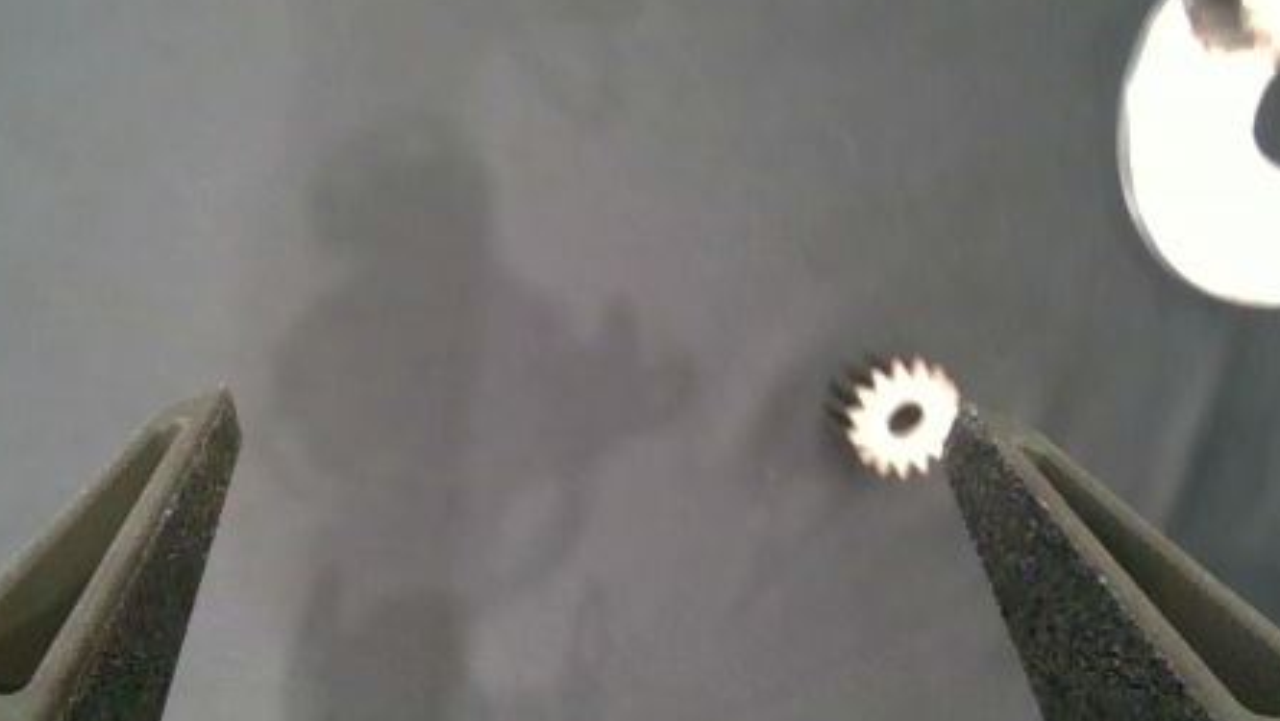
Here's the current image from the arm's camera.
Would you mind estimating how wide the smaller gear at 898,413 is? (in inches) Best guess: 1.7 in.
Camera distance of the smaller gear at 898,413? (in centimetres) Maybe 35.0 cm.
